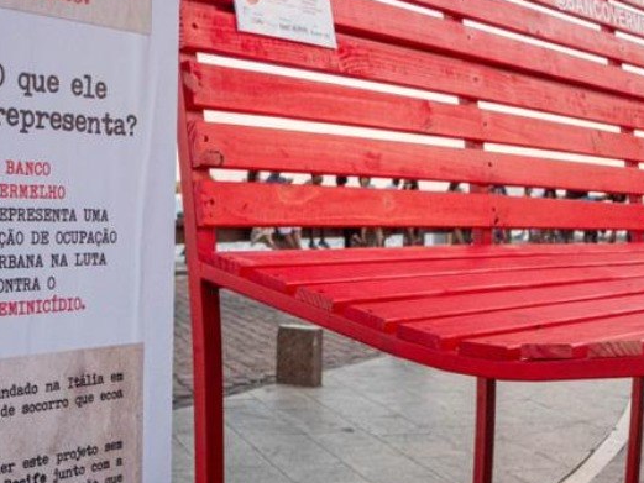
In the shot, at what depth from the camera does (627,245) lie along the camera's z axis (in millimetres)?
3511

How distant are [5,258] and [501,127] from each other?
1795 mm

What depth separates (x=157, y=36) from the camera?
1779mm

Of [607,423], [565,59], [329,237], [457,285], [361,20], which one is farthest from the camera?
[329,237]

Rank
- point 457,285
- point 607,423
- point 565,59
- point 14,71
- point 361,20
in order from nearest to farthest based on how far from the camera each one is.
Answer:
1. point 14,71
2. point 457,285
3. point 361,20
4. point 565,59
5. point 607,423

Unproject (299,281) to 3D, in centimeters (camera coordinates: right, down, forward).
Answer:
(-4, 7, 183)

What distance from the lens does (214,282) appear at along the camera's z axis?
1.99 metres

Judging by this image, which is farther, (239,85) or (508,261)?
(508,261)

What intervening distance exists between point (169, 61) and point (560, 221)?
5.68 feet

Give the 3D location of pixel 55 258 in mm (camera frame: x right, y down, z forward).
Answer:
(-441, 28, 1638)

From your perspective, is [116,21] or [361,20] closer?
[116,21]

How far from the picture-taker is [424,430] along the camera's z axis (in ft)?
19.1

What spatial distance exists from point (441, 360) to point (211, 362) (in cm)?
68

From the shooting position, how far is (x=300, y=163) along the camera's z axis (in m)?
2.26

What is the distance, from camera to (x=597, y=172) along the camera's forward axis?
347 cm

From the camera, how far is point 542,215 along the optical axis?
3052 millimetres

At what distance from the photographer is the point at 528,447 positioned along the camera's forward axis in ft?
18.0

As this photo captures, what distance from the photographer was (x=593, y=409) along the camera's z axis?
6509 millimetres

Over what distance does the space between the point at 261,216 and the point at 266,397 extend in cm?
454

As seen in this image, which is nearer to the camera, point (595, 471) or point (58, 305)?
point (58, 305)

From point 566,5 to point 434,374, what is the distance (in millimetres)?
4731

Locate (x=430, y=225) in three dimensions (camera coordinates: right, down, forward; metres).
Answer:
(0.30, -0.04, 2.60)

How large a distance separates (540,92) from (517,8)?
29cm
